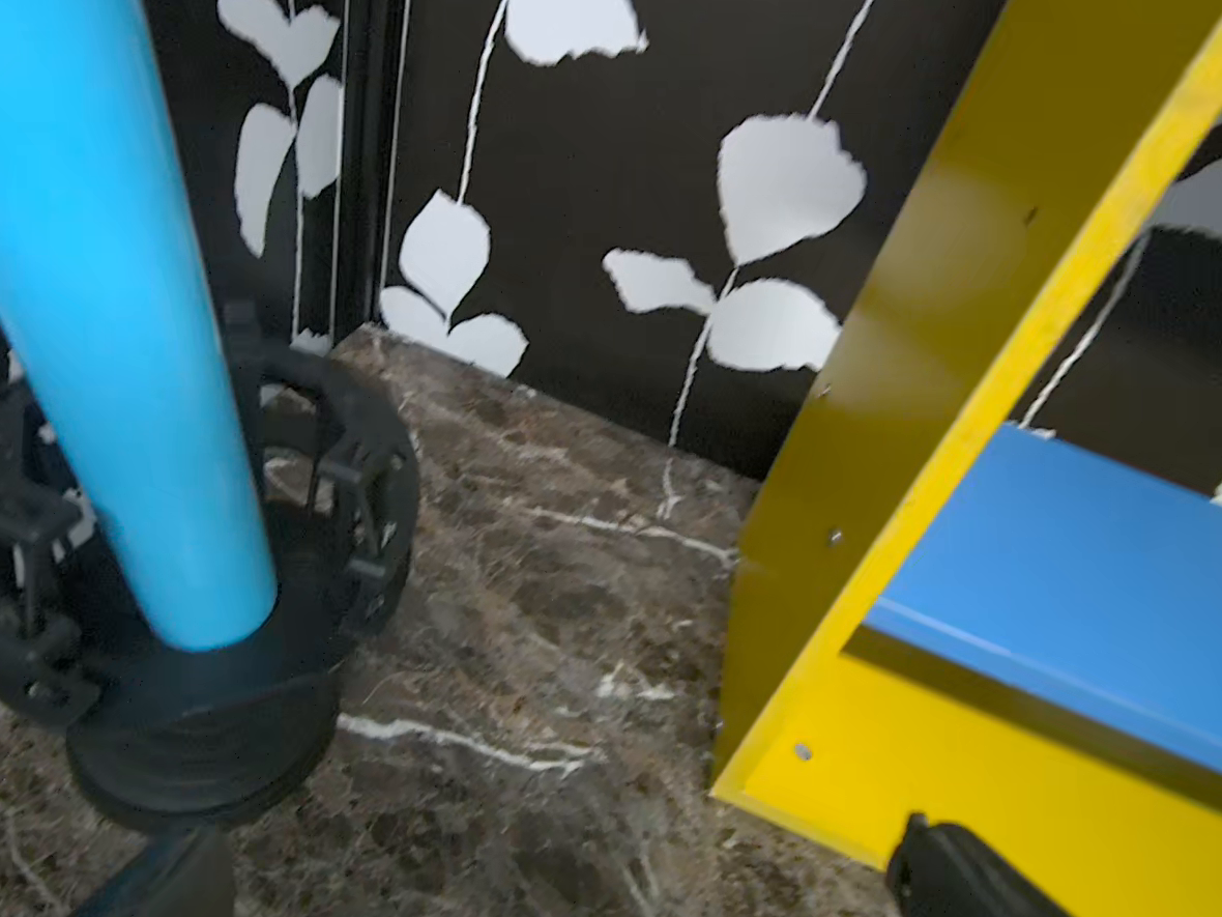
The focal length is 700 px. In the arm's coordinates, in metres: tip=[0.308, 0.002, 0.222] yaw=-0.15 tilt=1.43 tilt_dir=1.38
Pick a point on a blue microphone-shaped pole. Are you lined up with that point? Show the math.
Blue microphone-shaped pole: pixel (70, 235)
Spot straight below the gripper: below the picture
Offset right in the picture ≈ -0.089 m
Offset up in the picture ≈ 0.058 m
Picture right, in the arm's axes = (cos(yaw), sin(yaw)) = (cos(-0.15), sin(-0.15)) = (0.989, -0.149)
Picture up, in the arm's axes = (-sin(yaw), cos(yaw)) = (0.149, 0.989)
Move = offset right × picture right + offset up × picture up = -0.089 × (0.989, -0.149) + 0.058 × (0.149, 0.989) = (-0.079, 0.071) m
Target = tip + move = (0.308, 0.002) + (-0.079, 0.071) = (0.229, 0.073) m
Length of the move = √((-0.079)² + 0.071²) = 0.106 m
Lined up (within 0.02 m)? 0.106 ≥ 0.02, so no
